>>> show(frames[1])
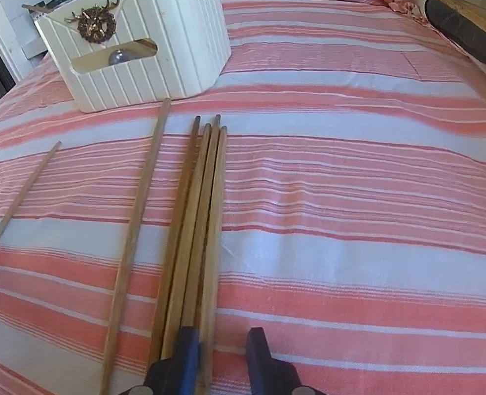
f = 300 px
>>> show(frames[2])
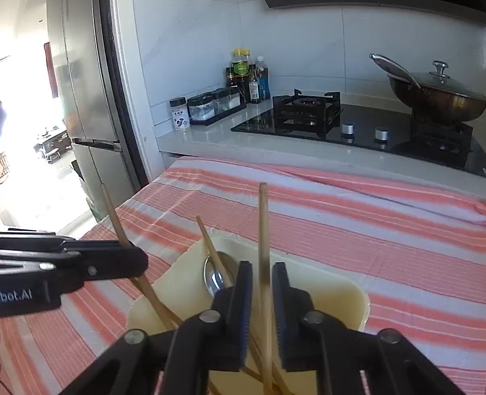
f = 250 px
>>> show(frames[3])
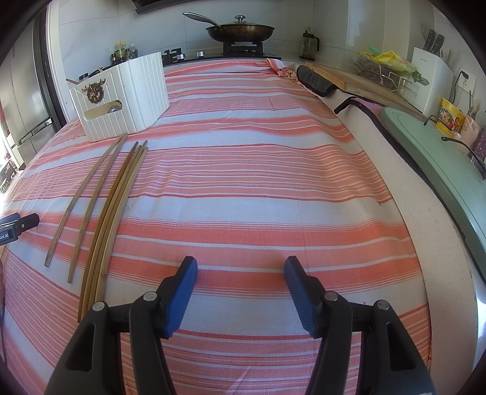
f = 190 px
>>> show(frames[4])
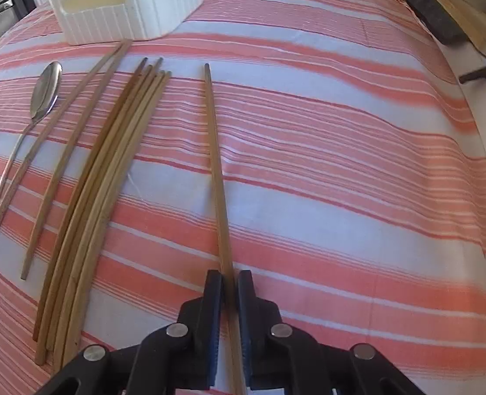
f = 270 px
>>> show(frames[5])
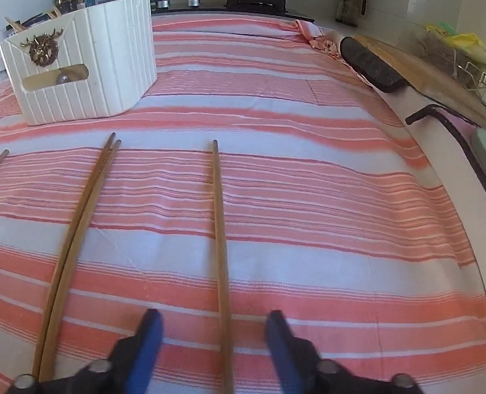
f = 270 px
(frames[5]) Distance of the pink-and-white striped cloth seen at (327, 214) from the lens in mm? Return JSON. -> {"answer_mm": 170}
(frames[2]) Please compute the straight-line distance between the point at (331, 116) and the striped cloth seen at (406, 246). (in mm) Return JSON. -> {"answer_mm": 512}
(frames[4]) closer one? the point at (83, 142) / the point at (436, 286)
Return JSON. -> {"answer": "point at (436, 286)"}
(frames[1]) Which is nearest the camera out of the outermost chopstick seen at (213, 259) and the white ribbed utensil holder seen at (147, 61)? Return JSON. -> {"answer": "outermost chopstick"}
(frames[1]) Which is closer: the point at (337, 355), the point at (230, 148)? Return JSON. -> {"answer": "point at (337, 355)"}
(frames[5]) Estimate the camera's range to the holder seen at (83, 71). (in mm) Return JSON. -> {"answer_mm": 205}
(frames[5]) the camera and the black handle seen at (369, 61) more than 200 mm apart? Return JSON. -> {"answer": true}
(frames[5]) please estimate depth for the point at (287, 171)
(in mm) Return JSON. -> {"answer_mm": 196}
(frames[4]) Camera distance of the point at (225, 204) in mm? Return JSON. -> {"answer_mm": 142}
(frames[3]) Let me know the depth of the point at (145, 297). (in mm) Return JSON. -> {"answer_mm": 71}
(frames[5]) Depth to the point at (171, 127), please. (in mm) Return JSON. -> {"answer_mm": 228}
